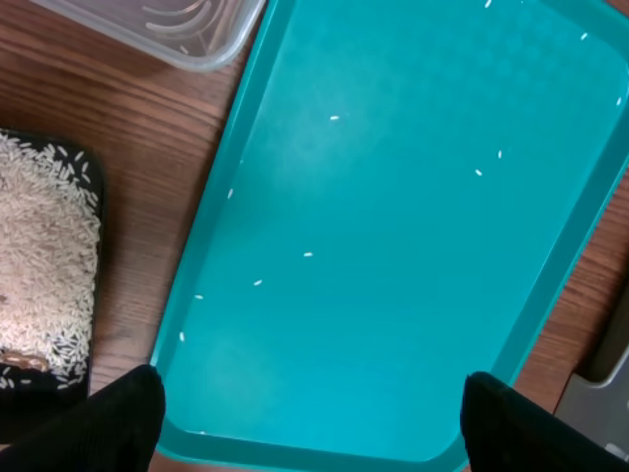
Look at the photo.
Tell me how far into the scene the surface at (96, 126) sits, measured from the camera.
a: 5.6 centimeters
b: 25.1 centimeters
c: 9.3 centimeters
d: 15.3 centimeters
b
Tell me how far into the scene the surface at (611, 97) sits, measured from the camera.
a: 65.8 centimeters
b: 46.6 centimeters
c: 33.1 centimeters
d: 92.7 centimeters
c
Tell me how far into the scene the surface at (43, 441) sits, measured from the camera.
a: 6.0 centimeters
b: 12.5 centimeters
a
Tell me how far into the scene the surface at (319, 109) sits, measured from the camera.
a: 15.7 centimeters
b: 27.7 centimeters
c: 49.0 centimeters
b
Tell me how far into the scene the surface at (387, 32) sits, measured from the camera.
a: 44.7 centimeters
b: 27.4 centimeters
b
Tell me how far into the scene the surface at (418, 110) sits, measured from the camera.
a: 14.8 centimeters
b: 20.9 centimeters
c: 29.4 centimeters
c
